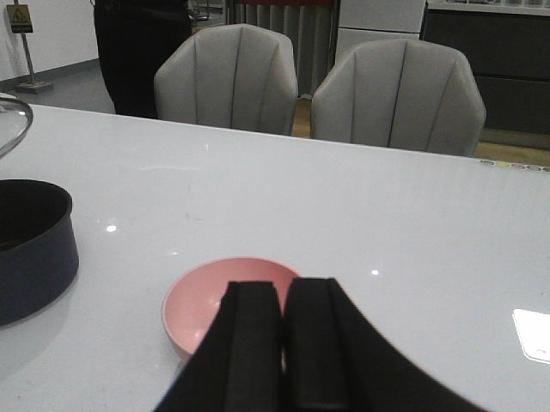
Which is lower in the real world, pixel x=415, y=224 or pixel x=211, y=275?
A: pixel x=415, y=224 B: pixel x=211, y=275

A

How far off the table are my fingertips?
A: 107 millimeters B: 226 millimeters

B

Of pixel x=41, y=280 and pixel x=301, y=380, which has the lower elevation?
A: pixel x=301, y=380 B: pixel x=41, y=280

B

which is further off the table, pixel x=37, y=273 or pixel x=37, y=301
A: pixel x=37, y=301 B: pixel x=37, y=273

B

